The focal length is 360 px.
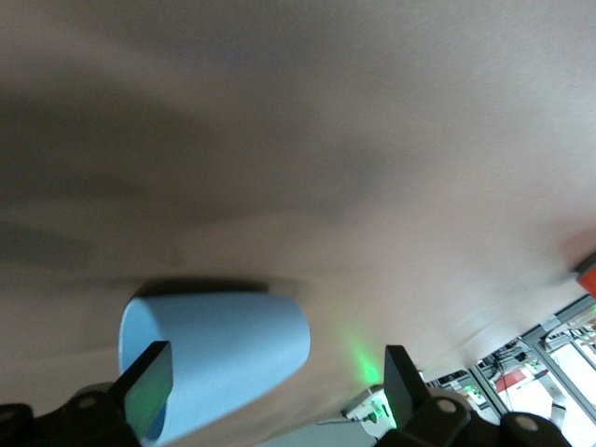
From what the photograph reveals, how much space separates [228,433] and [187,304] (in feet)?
1.46

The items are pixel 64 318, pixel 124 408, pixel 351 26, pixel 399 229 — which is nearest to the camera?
pixel 124 408

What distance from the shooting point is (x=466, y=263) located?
0.42m

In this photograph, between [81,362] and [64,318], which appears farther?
[81,362]

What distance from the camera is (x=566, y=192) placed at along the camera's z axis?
386mm

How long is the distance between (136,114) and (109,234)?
6.4 cm

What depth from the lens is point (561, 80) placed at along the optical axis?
0.735 ft

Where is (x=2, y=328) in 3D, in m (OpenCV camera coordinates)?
(-0.150, 0.053, 0.183)

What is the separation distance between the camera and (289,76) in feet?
0.47

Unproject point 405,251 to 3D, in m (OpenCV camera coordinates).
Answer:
(0.095, 0.025, 0.320)

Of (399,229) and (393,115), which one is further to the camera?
(399,229)

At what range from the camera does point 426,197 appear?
0.864 ft

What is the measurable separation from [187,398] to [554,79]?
281mm

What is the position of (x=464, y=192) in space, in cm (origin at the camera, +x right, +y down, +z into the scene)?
(13.2, -2.4, 28.4)

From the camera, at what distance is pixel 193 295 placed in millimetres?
220

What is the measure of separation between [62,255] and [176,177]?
0.213ft

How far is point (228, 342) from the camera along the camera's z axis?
203 mm

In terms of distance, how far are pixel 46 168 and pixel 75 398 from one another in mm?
80

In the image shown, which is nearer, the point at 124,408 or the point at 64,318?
the point at 124,408

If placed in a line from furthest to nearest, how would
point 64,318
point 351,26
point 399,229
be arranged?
1. point 399,229
2. point 64,318
3. point 351,26

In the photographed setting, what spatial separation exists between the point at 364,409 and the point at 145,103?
0.89 metres

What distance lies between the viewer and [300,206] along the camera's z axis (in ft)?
0.69

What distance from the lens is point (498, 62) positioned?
7.41 inches
